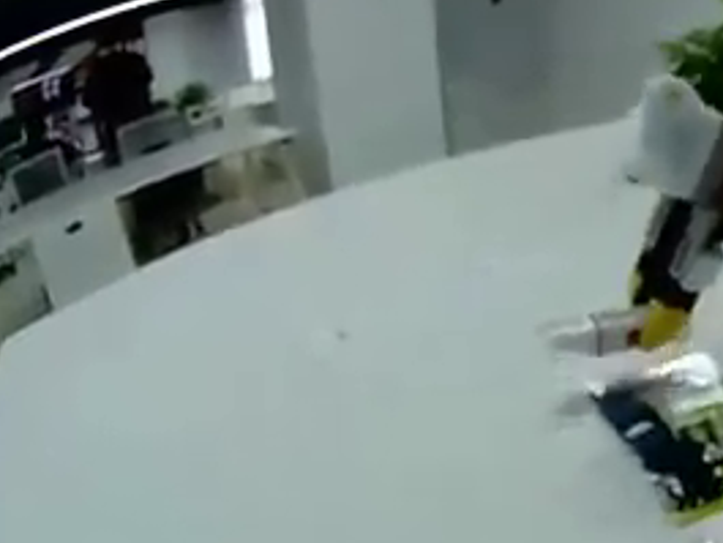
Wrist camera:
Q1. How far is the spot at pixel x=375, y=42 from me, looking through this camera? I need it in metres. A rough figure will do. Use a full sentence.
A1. The camera's distance to the spot at pixel x=375, y=42 comes out to 2.7 metres.

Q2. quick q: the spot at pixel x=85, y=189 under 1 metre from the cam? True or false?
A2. false

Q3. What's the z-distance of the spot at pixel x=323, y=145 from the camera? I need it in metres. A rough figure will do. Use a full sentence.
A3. The distance between the lens and the spot at pixel x=323, y=145 is 2.8 metres.

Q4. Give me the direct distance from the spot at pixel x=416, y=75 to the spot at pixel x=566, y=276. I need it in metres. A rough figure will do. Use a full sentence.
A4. The straight-line distance between the spot at pixel x=416, y=75 and the spot at pixel x=566, y=276 is 2.5 metres.

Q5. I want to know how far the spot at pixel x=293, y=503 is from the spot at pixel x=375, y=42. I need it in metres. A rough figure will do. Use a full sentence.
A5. The real-world distance between the spot at pixel x=293, y=503 and the spot at pixel x=375, y=42 is approximately 2.6 metres.

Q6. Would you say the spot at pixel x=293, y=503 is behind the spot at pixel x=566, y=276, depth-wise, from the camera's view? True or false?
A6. false

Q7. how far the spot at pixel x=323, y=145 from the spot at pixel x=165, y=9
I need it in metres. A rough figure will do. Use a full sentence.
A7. The segment joining the spot at pixel x=323, y=145 and the spot at pixel x=165, y=9 has a length of 3.5 metres.

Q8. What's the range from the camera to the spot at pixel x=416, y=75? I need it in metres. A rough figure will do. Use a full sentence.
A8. Measured from the camera, the spot at pixel x=416, y=75 is 2.9 metres away.

